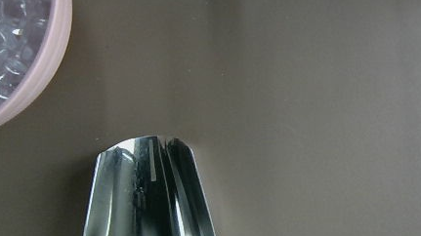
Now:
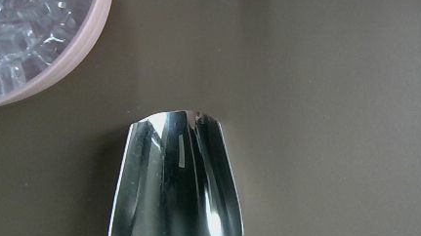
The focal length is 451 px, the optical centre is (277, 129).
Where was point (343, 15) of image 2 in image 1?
[318, 29]
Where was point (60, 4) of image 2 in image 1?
[16, 31]
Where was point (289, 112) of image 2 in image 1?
[265, 133]
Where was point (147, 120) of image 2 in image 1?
[116, 148]
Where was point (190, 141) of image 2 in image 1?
[163, 168]
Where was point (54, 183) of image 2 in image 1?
[22, 216]
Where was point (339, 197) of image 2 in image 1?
[320, 219]
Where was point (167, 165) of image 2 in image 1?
[139, 193]
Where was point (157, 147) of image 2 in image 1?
[128, 175]
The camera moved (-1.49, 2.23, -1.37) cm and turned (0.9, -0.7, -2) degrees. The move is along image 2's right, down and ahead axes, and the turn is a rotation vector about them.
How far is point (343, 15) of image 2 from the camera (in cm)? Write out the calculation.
Match in image 1: (318, 29)
Lens distortion: small
Without the rotation = (318, 29) rotated by (-0.9, 0.7, 2) degrees = (327, 38)
Shift in y = 38 - 15 = 23 px
Pixels from centre = 38 - 129 = -91 px
Depth = (focal length · move down - pixels from centre · move ahead) / shift = (451 · 2.23 - (-91) · (-1.37)) / 23 = (1005.73 - 124.67) / 23 = 881.06 / 23 = 38.3 cm
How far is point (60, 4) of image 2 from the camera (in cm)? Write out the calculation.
Match in image 1: (16, 31)
Lens distortion: small
Without the rotation = (16, 31) rotated by (-0.9, 0.7, 2) degrees = (28, 30)
Shift in x = 28 - 60 = -32 px
Pixels from centre = 28 - 277 = -249 px
Depth = (focal length · move right - pixels from centre · move ahead) / shift = (451 · (-1.49) - (-249) · (-1.37)) / (-32) = (-671.99 - 341.13) / (-32) = -1013.12 / (-32) = 31.7 cm
